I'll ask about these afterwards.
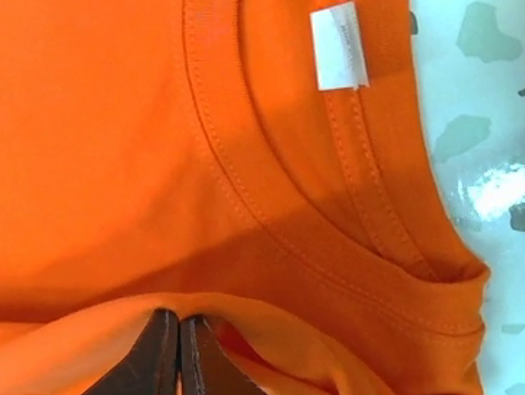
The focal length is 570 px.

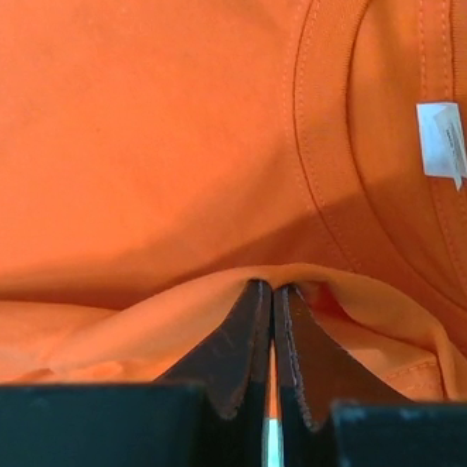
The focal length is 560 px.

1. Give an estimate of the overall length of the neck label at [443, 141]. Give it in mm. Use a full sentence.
In real life, the neck label at [443, 141] is about 27 millimetres long.
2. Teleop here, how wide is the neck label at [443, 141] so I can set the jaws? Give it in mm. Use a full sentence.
The neck label at [443, 141] is roughly 15 millimetres across.
